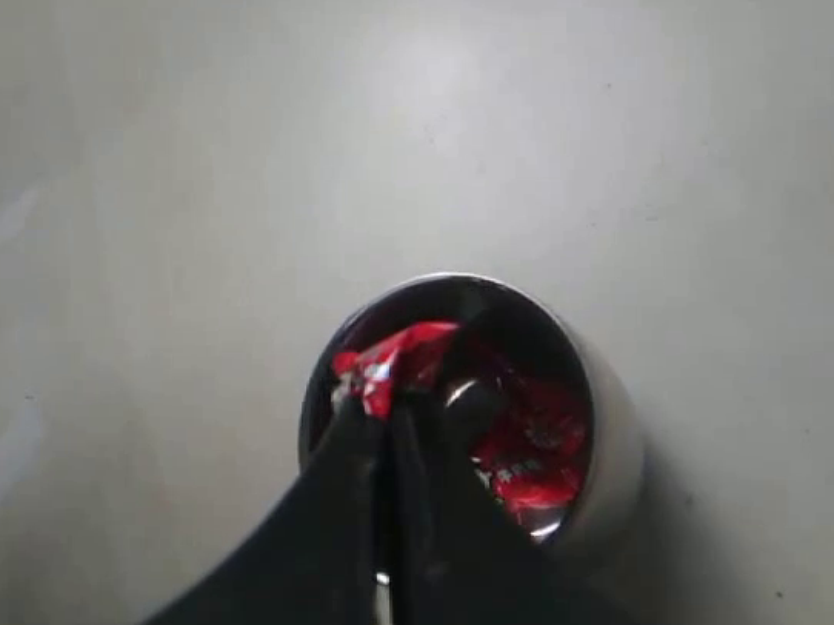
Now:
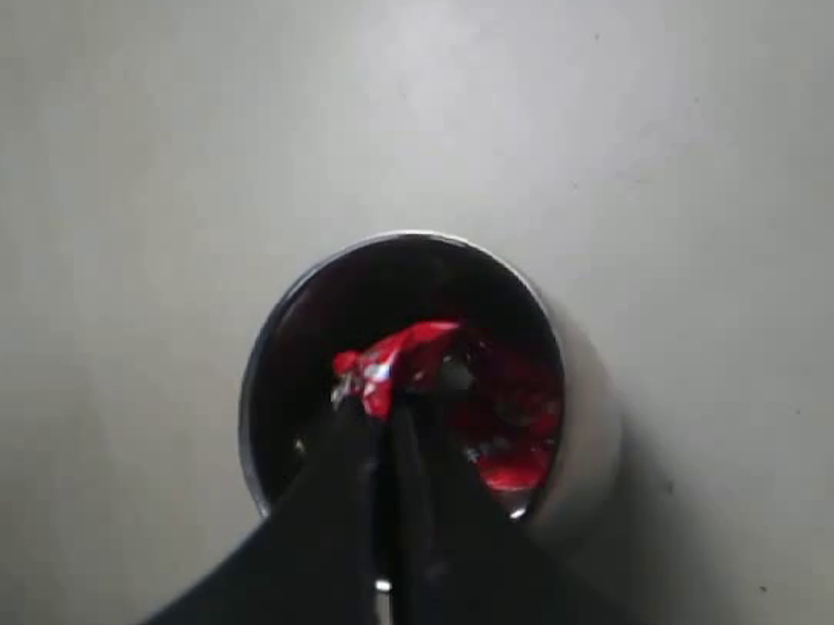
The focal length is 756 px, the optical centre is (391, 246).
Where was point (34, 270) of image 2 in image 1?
[85, 307]
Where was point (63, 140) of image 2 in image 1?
[110, 185]
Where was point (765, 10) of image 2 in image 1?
[765, 55]
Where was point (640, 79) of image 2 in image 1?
[650, 120]
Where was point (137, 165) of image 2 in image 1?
[180, 207]
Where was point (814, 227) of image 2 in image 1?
[817, 256]
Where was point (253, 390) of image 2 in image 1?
[308, 418]
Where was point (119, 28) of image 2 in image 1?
[159, 78]
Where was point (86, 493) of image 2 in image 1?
[141, 517]
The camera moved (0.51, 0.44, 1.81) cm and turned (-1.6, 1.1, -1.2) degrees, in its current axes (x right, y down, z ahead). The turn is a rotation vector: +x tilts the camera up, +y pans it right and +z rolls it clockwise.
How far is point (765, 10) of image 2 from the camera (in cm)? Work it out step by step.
Match in image 1: (765, 55)
Lens distortion: small
With the camera's turn undone = (765, 55) rotated by (1.6, -1.1, 1.2) degrees = (754, 42)
Parallax in y = 42 − 10 = 32 px
Pixels from centre = 42 − 246 = -204 px
Depth = (focal length × move down − pixels from centre × move ahead) / parallax = (756 × 0.44 − (-204) × 1.81) / 32 = (332.64 − (-369.24)) / 32 = 701.88 / 32 = 21.9 cm
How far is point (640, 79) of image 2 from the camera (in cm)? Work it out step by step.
Match in image 1: (650, 120)
Lens distortion: small
With the camera's turn undone = (650, 120) rotated by (1.6, -1.1, 1.2) degrees = (638, 104)
Parallax in y = 104 − 79 = 25 px
Pixels from centre = 104 − 246 = -142 px
Depth = (focal length × move down − pixels from centre × move ahead) / parallax = (756 × 0.44 − (-142) × 1.81) / 25 = (332.64 − (-257.02)) / 25 = 589.66 / 25 = 23.6 cm
